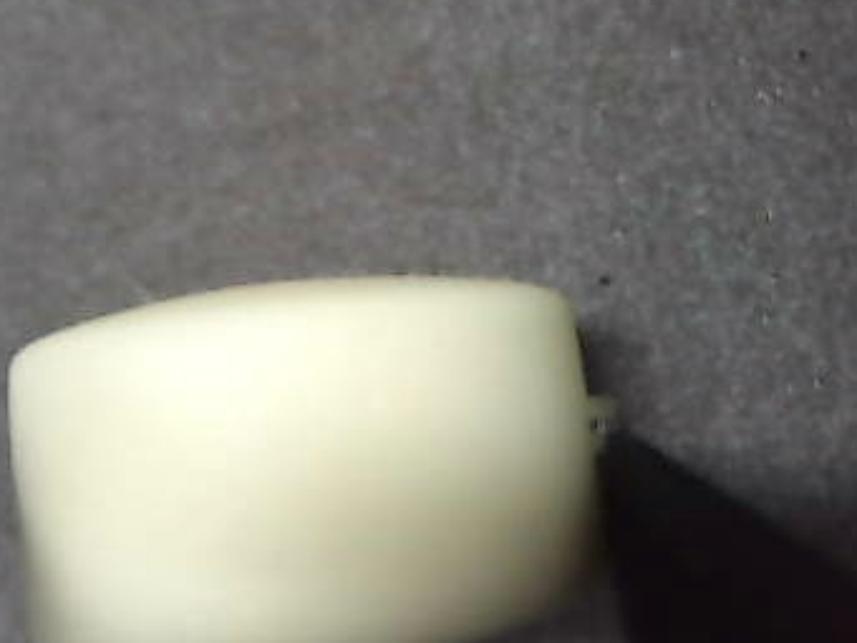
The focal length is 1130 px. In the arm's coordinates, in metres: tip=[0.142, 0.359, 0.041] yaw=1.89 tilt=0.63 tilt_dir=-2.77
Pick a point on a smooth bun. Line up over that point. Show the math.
Smooth bun: pixel (298, 472)
Going straight down, the gripper lands at: (296, 475)
Offset right in the picture ≈ 0.001 m
Offset up in the picture ≈ 0.000 m
Picture right, in the arm's axes = (cos(yaw), sin(yaw)) = (cos(1.89), sin(1.89)) = (-0.314, 0.949)
Picture up, in the arm's axes = (-sin(yaw), cos(yaw)) = (-0.949, -0.314)
Move = offset right · picture right + offset up · picture up = 0.001 · (-0.314, 0.949) + 0.000 · (-0.949, -0.314) = (0.000, 0.001) m
Goal = tip + move = (0.142, 0.359) + (0.000, 0.001) = (0.142, 0.360) m
Distance to move = √(0.000² + 0.001²) = 0.001 m
Lined up before the move (within 0.02 m)? 0.001 < 0.02, so yes
